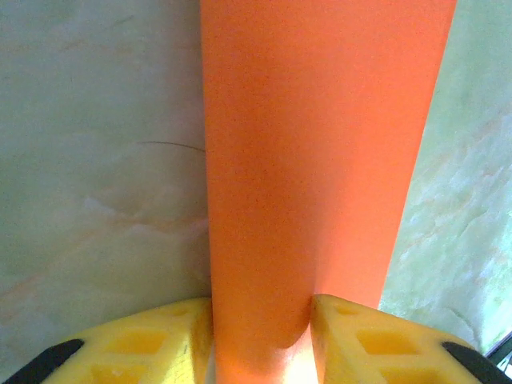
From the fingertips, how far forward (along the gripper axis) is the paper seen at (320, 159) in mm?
9

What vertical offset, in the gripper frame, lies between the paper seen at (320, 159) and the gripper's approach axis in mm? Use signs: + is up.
39

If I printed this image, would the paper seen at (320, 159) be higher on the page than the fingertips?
yes

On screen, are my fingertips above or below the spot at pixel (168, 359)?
above

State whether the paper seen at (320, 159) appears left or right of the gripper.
right

